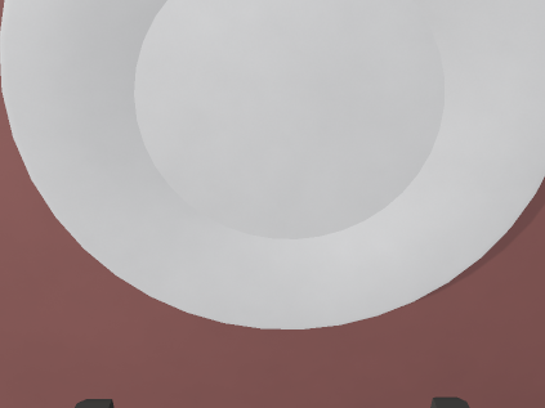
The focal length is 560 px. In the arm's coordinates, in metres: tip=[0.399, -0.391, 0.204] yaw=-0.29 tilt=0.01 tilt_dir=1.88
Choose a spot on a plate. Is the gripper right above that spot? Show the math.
Plate: pixel (287, 133)
Going straight down, the gripper lands at: (277, 111)
Offset right in the picture ≈ 0.005 m
Offset up in the picture ≈ -0.011 m
Picture right, in the arm's axes = (cos(yaw), sin(yaw)) = (cos(-0.29), sin(-0.29)) = (0.958, -0.286)
Picture up, in the arm's axes = (-sin(yaw), cos(yaw)) = (0.286, 0.958)
Move = offset right × picture right + offset up × picture up = 0.005 × (0.958, -0.286) + (-0.011) × (0.286, 0.958) = (0.002, -0.012) m
Goal = tip + move = (0.399, -0.391) + (0.002, -0.012) = (0.401, -0.403) m
Distance to move = √(0.002² + (-0.012)²) = 0.012 m
Lined up (within 0.02 m)? 0.012 < 0.02, so yes
